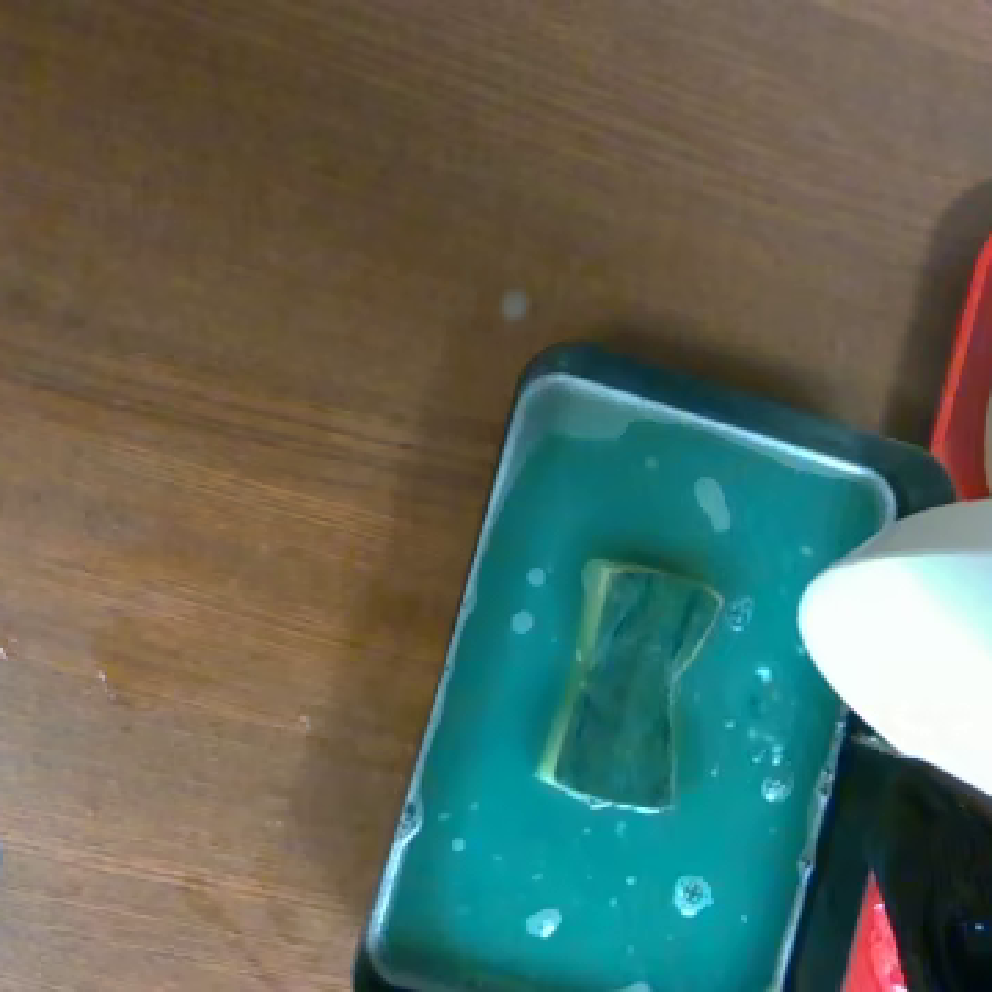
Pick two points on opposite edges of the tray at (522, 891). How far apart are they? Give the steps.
Real span ≈ 18.1 cm
Edges: (448, 659), (859, 775)
Span in the image = √((859 - 448)² + (775 - 659)²) = 427 px
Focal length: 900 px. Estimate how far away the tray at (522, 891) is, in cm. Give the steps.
Depth = focal length × real span / span in the image = 900 × 18.1 / 427 = 38.1 cm
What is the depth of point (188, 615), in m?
0.365
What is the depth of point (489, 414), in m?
0.385
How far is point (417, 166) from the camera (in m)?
0.389
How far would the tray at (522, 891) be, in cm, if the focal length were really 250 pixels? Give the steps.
Depth = focal length × real span / span in the image = 250 × 18.1 / 427 = 10.6 cm
